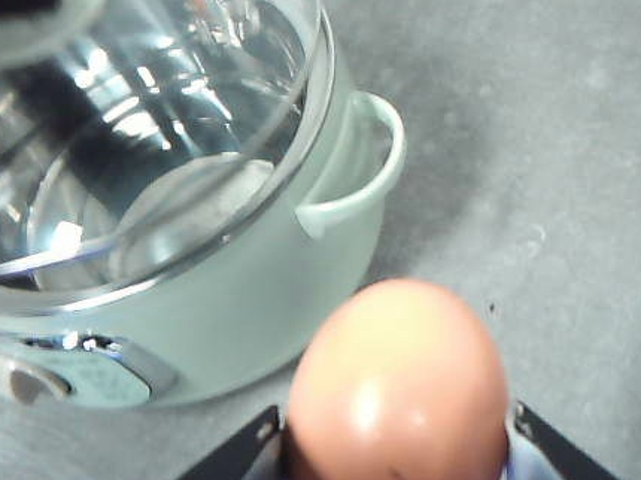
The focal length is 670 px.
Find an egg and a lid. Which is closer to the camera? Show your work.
Egg: pixel (395, 436), depth ≈ 10.6 cm
Lid: pixel (97, 137), depth ≈ 43.1 cm
Compare the depths: 10.6 < 43.1
Closer: egg
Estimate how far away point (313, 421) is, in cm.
11.3
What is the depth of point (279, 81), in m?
0.372
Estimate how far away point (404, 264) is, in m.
0.419
